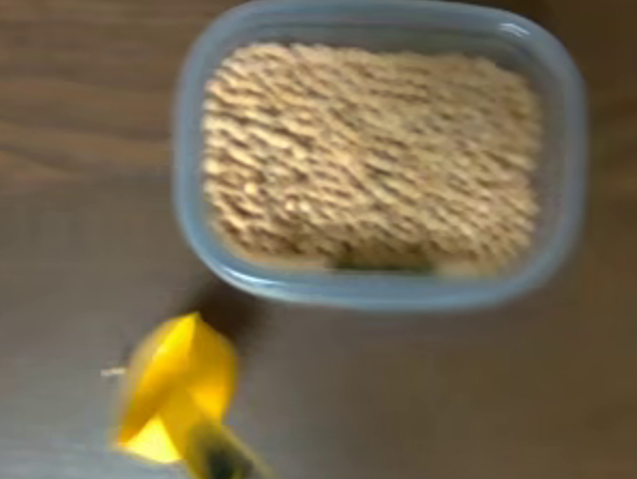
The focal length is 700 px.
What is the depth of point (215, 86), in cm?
28.1
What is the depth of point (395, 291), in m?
0.278
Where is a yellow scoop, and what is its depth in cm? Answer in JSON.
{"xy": [183, 370], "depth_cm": 29.3}
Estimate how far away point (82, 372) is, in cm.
35.0
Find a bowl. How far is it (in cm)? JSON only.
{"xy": [367, 22], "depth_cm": 28.1}
